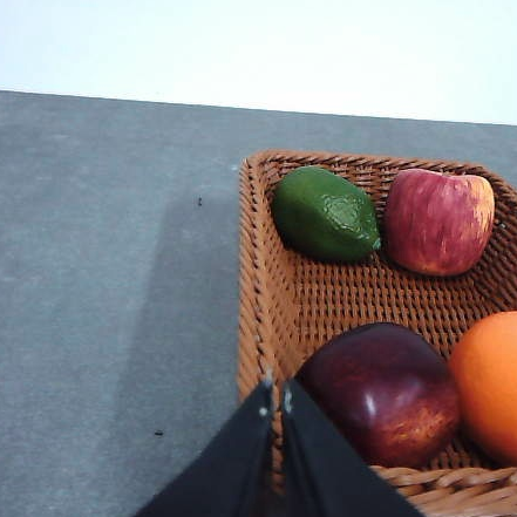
Input: Exceeds 6 inches in width: the apple at (437, 213)?
Output: no
Input: How broad is the green fruit at (322, 216)? Reply in plain English.
Output: The real-world width of the green fruit at (322, 216) is close to 2.2 inches.
Input: What's your best estimate of how long the green fruit at (322, 216) is? Reply in plain English.
Output: Lengthwise, the green fruit at (322, 216) comes in at around 3.2 inches.
Input: Any idea how far the apple at (437, 213) is from the green fruit at (322, 216)? Reply in plain English.
Output: A straight line from the apple at (437, 213) to the green fruit at (322, 216) would be 2.8 inches long.
Input: What is the depth value of the green fruit at (322, 216)? Reply in plain English.
Output: The z-distance from the camera to the green fruit at (322, 216) is 13.8 inches.
